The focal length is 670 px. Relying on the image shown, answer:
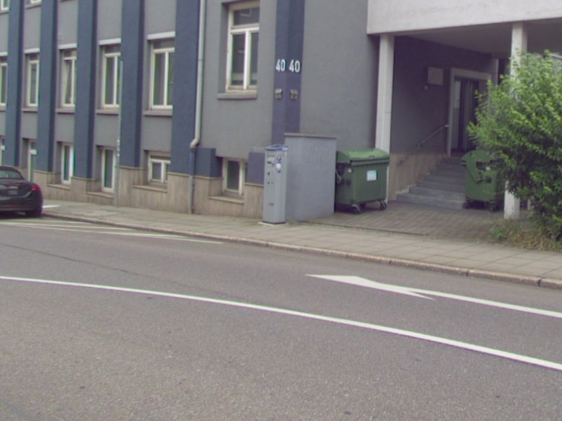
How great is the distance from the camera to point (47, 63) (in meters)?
24.6

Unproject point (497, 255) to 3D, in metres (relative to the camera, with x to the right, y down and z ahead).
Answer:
(3.33, 0.70, 10.04)

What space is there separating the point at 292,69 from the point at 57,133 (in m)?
12.3

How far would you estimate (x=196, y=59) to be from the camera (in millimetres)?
17670

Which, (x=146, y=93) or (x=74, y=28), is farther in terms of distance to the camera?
(x=74, y=28)

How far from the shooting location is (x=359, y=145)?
16.8 meters

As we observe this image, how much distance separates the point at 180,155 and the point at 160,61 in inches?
146

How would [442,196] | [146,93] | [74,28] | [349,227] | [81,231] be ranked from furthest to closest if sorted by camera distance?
1. [74,28]
2. [146,93]
3. [442,196]
4. [81,231]
5. [349,227]

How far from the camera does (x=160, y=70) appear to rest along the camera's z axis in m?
20.5

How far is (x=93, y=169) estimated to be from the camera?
22.5 m

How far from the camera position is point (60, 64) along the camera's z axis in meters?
24.4

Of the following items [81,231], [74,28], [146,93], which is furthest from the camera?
[74,28]

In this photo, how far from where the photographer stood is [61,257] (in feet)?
36.2

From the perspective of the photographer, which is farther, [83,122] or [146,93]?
[83,122]

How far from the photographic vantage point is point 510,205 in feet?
45.4

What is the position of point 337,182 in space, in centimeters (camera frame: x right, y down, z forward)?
(132, -63, 1542)

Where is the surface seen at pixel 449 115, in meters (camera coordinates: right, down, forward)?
(4.96, -2.71, 19.11)

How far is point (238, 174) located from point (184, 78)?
9.67ft

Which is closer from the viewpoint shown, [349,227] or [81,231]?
[349,227]

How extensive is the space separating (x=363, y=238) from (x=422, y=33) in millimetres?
6076

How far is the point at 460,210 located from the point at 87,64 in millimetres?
13072

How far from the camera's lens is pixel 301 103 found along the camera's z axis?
50.5 feet

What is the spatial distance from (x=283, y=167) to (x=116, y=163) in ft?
29.8
